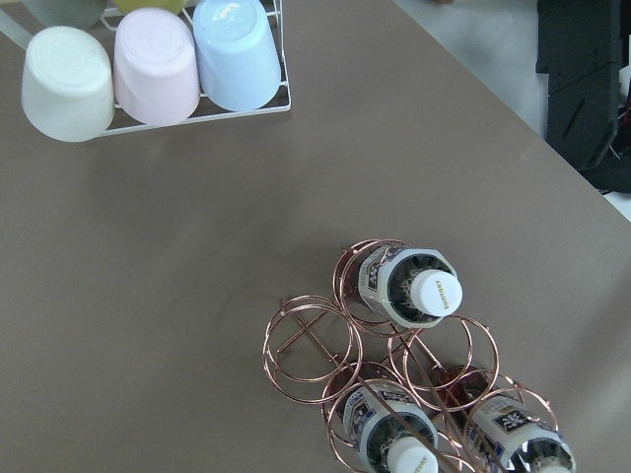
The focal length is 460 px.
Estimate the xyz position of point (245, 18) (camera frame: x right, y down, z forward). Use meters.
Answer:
(-0.052, -0.163, 0.338)

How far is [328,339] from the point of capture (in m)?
0.51

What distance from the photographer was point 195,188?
513mm

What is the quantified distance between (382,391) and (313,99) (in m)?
0.33

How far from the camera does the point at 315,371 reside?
0.51m

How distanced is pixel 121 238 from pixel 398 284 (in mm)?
319

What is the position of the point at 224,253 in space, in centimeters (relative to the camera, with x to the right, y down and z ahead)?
(-10.2, 1.6, 51.1)

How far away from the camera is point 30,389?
19.35 inches

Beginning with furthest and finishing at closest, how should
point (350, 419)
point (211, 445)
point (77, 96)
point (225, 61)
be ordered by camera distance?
point (211, 445) > point (350, 419) > point (225, 61) > point (77, 96)

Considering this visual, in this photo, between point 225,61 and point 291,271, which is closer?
point 225,61

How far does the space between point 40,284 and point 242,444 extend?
28.1cm

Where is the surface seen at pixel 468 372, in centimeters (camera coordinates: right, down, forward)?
(16.9, 14.8, 50.6)

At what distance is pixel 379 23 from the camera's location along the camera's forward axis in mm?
534

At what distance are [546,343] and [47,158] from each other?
600 millimetres

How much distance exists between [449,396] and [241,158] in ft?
1.15

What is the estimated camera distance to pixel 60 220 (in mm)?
502

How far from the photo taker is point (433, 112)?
533 mm

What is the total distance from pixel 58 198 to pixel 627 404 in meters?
0.69

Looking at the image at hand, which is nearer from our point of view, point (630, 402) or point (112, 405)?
point (112, 405)

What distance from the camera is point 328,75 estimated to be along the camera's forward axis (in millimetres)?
527

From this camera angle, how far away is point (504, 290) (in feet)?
1.74

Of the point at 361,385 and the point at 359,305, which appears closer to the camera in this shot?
the point at 361,385

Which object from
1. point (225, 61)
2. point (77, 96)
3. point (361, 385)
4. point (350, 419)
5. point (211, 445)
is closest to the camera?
point (77, 96)
